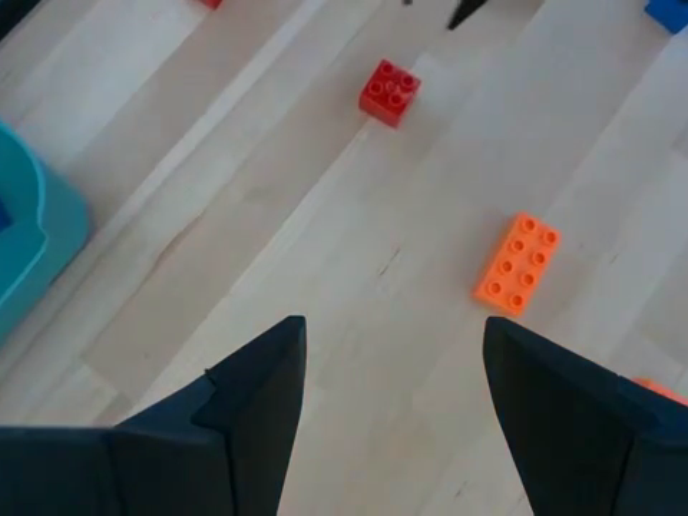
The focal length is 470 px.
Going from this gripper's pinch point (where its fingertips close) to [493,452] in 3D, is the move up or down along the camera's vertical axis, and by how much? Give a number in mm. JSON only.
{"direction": "down", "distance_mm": 109}

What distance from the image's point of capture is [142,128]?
1.070 feet

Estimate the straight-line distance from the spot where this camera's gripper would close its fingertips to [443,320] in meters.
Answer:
0.215

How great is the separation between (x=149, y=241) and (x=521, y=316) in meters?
0.259

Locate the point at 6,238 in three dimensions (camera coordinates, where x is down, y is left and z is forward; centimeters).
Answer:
(-1.3, 22.5, 30.9)

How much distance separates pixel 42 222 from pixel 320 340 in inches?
6.82

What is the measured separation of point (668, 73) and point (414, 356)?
0.291 m

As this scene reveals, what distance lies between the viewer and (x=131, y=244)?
314 millimetres

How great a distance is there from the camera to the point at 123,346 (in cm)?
30.4

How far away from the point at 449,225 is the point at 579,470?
0.869 feet

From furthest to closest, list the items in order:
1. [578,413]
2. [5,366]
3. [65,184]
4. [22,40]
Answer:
[22,40]
[5,366]
[65,184]
[578,413]

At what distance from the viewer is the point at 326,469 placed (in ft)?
0.978

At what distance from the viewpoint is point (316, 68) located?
13.34 inches

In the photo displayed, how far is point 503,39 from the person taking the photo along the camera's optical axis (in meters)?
0.349

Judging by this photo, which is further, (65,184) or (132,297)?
(132,297)

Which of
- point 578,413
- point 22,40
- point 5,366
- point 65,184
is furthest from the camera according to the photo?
point 22,40

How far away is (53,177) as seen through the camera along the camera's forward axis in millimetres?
257

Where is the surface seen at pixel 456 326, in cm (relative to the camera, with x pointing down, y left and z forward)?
(4.7, -7.7, 31.5)

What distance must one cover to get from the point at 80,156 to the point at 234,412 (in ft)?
1.038

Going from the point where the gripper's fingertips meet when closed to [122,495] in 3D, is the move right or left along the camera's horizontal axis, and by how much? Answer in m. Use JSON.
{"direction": "left", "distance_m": 0.031}

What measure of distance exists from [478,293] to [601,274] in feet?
0.318

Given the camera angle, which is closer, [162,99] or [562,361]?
[562,361]

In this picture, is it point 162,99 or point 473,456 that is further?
point 162,99

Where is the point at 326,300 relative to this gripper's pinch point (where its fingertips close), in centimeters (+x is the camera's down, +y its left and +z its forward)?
(0.8, 2.3, 20.5)

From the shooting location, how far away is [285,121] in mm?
332

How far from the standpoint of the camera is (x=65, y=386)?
298 mm

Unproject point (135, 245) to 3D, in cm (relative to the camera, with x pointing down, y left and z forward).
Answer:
(-0.8, 14.1, 31.4)
